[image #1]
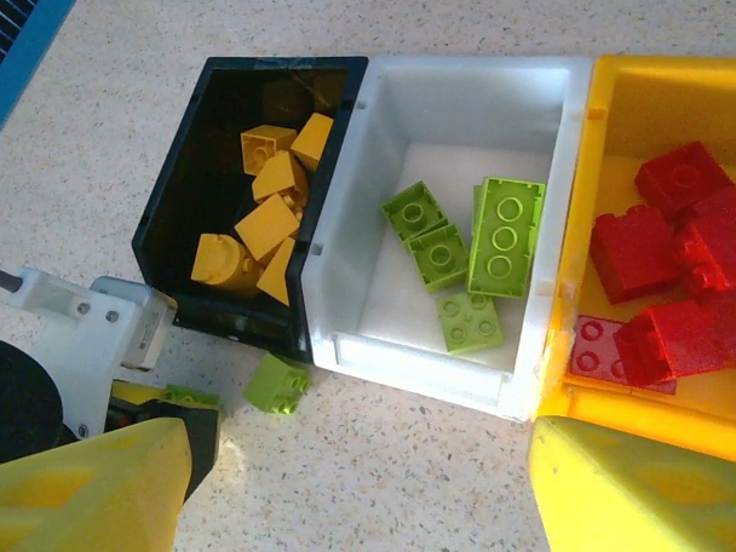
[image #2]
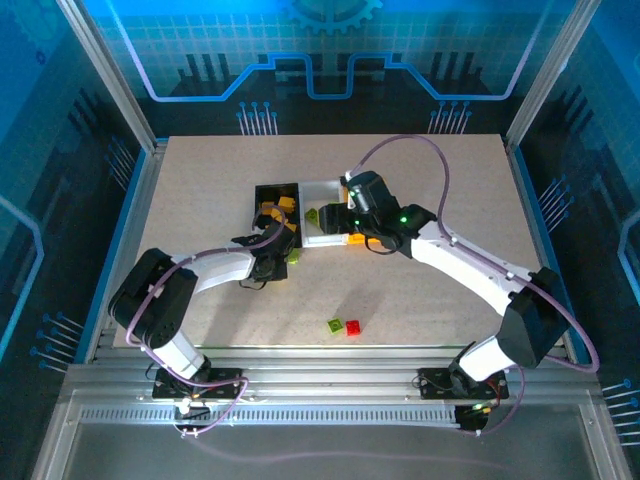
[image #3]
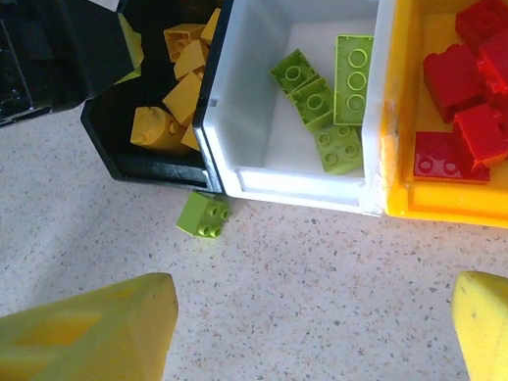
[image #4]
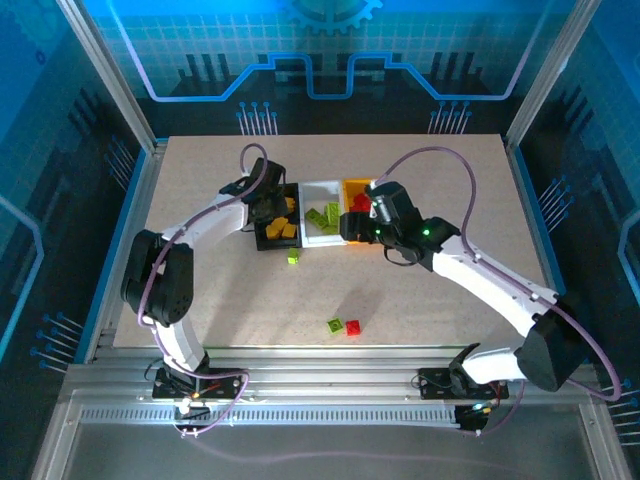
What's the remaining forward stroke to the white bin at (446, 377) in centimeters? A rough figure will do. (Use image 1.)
Roughly 13 cm ahead of the tips.
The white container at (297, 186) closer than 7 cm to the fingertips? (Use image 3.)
No
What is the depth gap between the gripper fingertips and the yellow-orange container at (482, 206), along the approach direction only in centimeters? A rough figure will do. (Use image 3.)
The yellow-orange container at (482, 206): 12 cm.
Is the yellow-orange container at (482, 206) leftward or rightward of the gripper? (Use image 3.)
Pretty sure it's right.
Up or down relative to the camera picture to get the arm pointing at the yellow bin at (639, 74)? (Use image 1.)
In the picture, up.
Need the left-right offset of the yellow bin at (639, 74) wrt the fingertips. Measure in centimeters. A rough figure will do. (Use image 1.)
14 cm to the right, roughly.
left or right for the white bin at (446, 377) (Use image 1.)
For the white bin at (446, 377), it's right.
